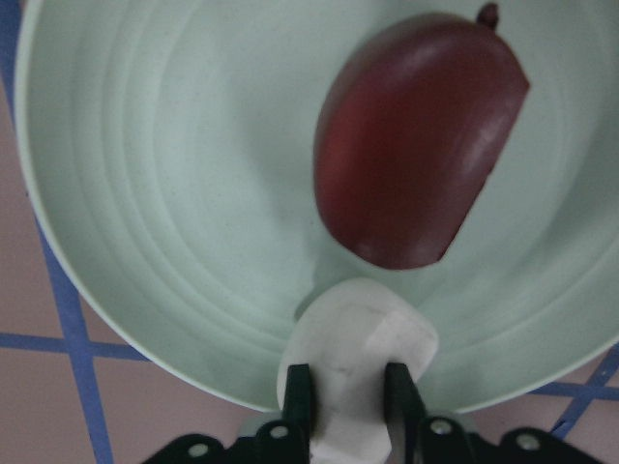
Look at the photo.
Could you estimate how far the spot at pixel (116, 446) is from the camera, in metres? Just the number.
0.240

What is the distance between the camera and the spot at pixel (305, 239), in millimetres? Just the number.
159

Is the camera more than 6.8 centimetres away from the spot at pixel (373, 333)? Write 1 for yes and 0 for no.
1

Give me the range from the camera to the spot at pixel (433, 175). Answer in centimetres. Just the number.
10.1

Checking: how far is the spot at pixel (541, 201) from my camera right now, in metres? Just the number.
0.150

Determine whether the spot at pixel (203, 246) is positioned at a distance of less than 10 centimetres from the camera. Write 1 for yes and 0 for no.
0

